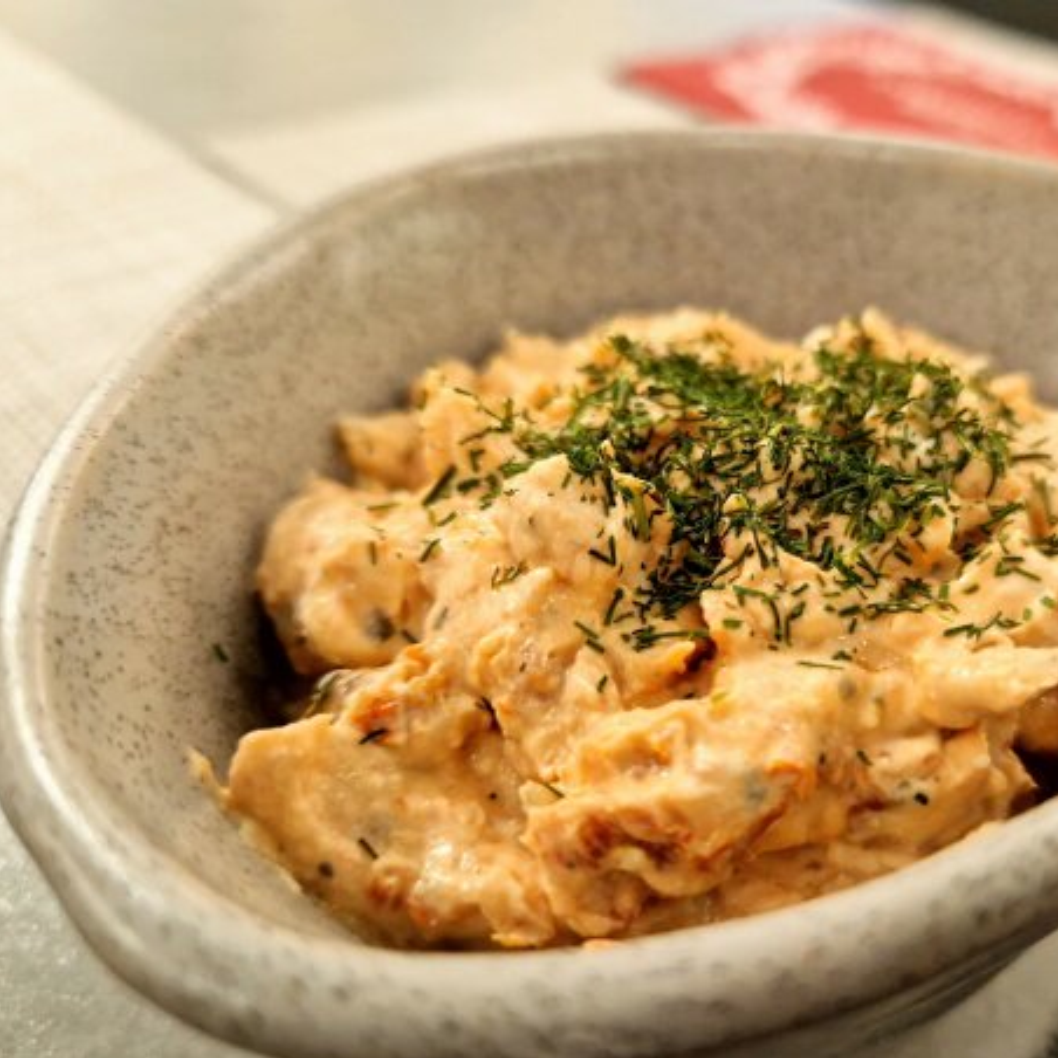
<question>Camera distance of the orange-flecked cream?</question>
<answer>18.2 centimeters</answer>
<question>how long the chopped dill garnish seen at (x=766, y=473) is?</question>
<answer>5.6 centimeters</answer>
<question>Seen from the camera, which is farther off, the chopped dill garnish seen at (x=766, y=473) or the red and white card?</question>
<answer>the red and white card</answer>
